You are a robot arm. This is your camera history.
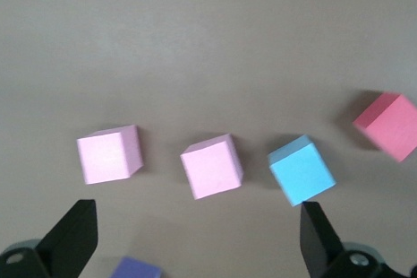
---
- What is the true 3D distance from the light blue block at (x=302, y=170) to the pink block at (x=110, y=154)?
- Approximately 25.0 centimetres.
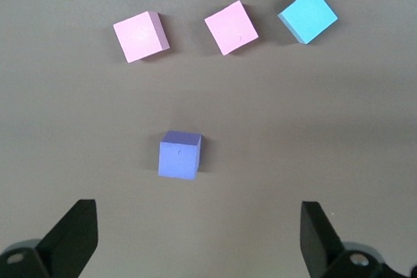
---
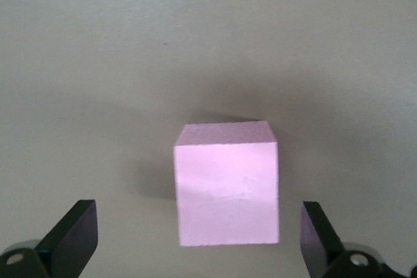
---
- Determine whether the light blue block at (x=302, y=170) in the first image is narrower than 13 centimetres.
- yes
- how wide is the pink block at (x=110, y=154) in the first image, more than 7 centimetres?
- yes
